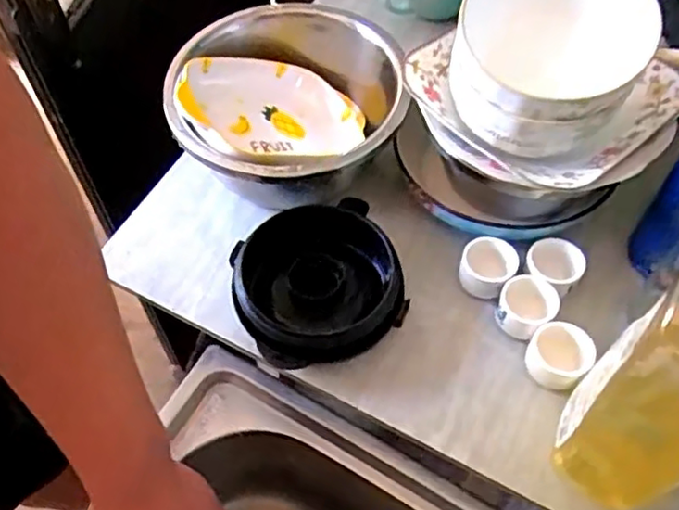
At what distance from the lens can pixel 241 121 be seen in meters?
0.60

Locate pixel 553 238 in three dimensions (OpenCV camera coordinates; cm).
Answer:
(17.3, -1.4, 54.6)

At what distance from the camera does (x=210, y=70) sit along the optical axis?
58.7cm

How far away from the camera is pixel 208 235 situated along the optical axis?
23.24 inches

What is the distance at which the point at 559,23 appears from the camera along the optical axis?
0.49 metres

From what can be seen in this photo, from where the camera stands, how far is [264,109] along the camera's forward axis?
62.4cm

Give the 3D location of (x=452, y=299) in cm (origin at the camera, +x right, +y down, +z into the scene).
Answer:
(9.5, 3.7, 56.2)

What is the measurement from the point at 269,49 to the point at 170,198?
20.3 centimetres

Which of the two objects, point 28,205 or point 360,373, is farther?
point 360,373

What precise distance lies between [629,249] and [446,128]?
0.20m

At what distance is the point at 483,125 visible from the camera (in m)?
0.48

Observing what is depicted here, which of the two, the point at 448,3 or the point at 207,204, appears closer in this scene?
the point at 207,204

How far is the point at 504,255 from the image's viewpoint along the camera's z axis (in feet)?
1.80

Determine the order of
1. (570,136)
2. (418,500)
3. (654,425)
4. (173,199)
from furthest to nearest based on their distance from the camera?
(173,199) → (418,500) → (570,136) → (654,425)

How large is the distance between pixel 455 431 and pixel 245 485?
0.25 meters

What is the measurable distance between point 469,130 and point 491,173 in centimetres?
3.8

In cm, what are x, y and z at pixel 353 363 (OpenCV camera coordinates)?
(1.0, 8.8, 53.0)

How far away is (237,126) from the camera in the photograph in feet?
1.94

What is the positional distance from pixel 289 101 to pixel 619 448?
40.6 cm

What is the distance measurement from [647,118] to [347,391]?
0.32m

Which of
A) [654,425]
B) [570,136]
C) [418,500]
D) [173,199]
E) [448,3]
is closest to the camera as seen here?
[654,425]

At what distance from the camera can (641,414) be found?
16.56 inches
